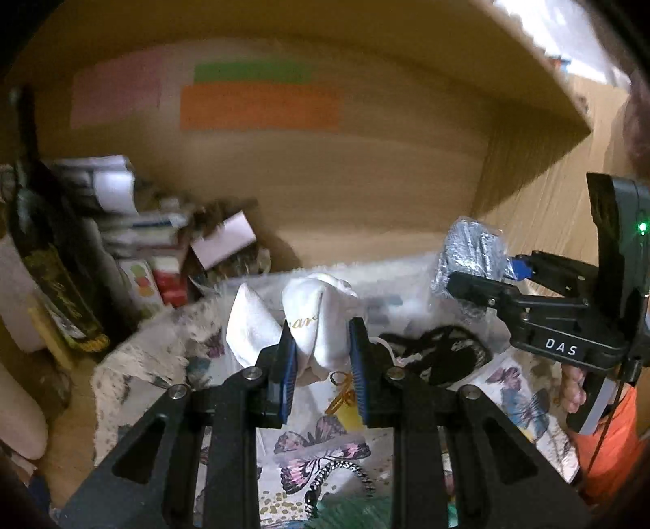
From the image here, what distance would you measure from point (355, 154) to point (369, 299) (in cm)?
20.4

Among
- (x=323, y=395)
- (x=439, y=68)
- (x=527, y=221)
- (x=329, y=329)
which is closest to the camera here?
(x=329, y=329)

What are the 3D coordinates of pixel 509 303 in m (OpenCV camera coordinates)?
(0.110, 0.024, 0.118)

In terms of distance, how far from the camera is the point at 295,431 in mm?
178

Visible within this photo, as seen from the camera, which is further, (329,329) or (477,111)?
(477,111)

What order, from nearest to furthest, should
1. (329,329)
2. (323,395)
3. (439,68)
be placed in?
(329,329) → (323,395) → (439,68)

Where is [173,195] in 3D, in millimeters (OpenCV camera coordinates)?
(-191, -84, 264)

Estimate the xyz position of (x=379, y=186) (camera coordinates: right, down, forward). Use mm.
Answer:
(86, -120, 374)

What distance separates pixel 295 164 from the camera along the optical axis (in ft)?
1.038

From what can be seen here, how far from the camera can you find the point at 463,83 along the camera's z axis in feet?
0.935

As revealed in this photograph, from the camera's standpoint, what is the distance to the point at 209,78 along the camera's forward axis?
214 mm

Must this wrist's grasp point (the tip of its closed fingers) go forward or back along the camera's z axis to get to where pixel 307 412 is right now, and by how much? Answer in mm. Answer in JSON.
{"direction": "forward", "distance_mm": 65}

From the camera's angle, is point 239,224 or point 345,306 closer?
point 345,306

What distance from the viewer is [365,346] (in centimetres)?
9.4

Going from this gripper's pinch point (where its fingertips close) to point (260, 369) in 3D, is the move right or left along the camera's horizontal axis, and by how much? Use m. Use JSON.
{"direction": "left", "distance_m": 0.022}

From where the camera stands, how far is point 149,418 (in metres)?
0.049

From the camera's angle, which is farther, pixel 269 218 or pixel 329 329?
pixel 269 218

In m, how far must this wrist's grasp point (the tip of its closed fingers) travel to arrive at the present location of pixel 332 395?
0.121

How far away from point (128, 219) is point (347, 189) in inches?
11.51

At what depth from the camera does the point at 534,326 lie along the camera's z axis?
9.3 centimetres

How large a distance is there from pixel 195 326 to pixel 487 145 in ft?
1.838

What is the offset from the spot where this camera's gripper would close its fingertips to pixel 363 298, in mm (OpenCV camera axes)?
(52, 13, 198)

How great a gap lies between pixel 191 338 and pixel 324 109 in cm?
31.2

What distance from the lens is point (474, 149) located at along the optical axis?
37.8cm

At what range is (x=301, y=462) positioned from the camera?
0.505 ft

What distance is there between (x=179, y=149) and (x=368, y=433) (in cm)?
37.3

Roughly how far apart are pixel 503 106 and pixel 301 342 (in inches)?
20.71
